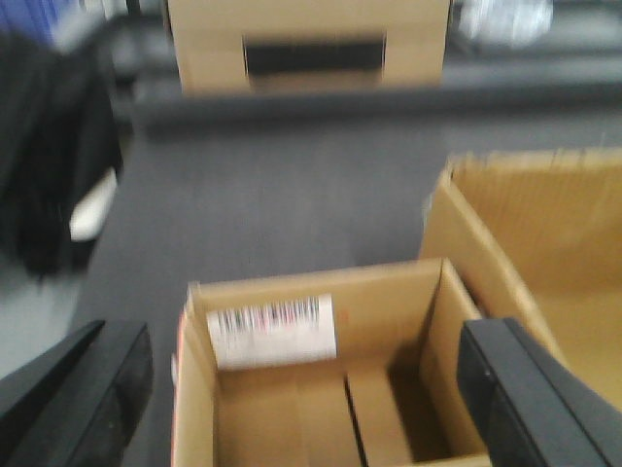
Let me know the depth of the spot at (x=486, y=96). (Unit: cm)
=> 92.1 centimetres
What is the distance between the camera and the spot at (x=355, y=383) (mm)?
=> 457 millimetres
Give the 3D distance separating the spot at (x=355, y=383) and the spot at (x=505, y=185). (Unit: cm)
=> 23.8 centimetres
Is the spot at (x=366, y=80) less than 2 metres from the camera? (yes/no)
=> Yes
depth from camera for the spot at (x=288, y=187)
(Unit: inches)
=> 29.0 inches
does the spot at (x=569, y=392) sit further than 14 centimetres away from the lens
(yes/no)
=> No
